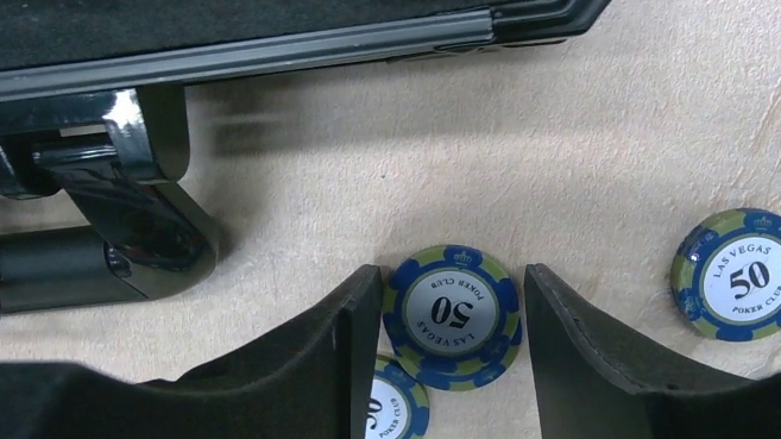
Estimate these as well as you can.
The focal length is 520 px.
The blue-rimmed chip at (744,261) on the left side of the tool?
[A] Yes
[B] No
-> B
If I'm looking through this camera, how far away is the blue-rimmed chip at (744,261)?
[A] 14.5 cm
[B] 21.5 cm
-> A
